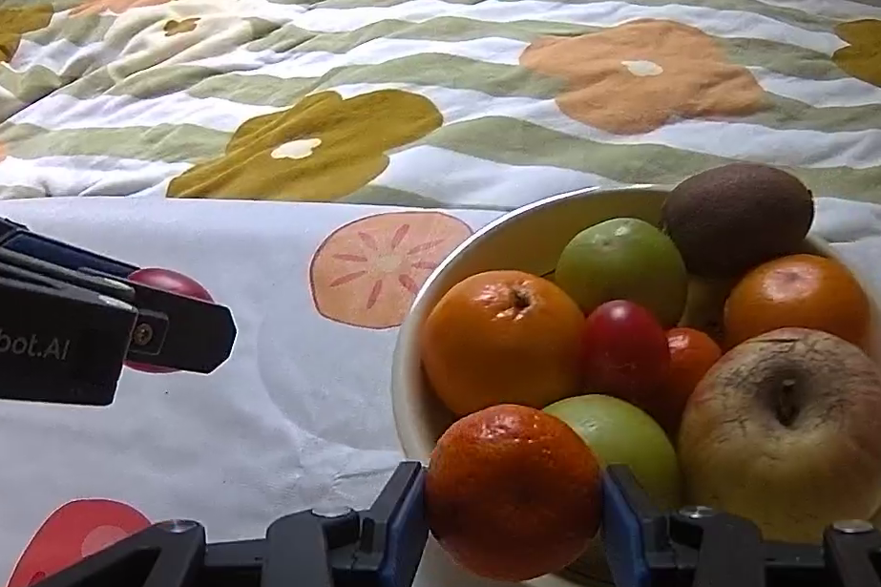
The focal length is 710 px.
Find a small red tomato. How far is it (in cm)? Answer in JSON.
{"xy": [622, 334], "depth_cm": 23.1}
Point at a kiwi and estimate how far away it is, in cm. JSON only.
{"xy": [728, 218], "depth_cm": 27.4}
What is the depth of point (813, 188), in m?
0.651
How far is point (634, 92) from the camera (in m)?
0.778
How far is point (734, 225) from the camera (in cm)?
27.3
